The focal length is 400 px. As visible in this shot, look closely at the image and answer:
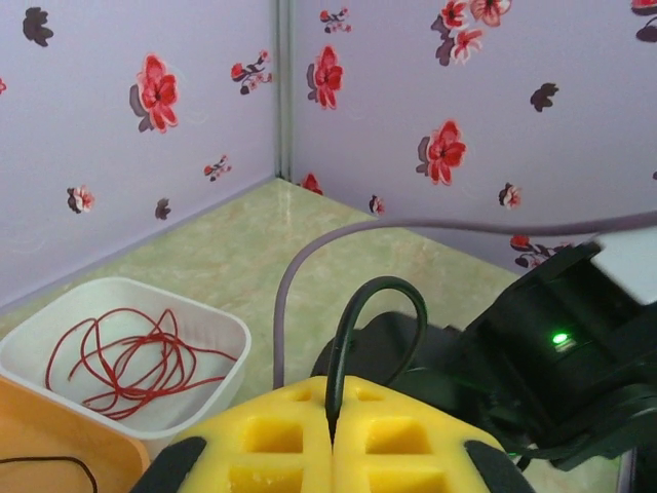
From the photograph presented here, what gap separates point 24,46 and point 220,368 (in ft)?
1.494

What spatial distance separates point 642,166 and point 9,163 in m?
0.853

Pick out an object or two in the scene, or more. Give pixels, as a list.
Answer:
- white tray (221, 381)

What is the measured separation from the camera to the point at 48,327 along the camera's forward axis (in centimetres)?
46.2

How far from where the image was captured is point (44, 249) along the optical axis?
1.925 ft

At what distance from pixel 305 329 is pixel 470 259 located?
0.324 meters

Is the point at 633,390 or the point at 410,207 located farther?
the point at 410,207

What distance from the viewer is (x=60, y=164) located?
1.847 ft

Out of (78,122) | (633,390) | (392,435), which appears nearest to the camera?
(392,435)

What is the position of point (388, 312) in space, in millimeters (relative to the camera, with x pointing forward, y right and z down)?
(189, 28, 31)

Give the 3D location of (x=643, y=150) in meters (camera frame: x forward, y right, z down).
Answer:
(0.553, 0.436, -0.133)

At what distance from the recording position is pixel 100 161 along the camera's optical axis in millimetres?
608

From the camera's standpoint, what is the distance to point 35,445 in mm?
393

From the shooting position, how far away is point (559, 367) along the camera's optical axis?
7.14 inches

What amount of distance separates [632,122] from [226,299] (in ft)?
2.024

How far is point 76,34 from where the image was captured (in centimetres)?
52.3

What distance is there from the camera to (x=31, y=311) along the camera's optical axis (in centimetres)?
54.4

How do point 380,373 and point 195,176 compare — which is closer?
point 380,373
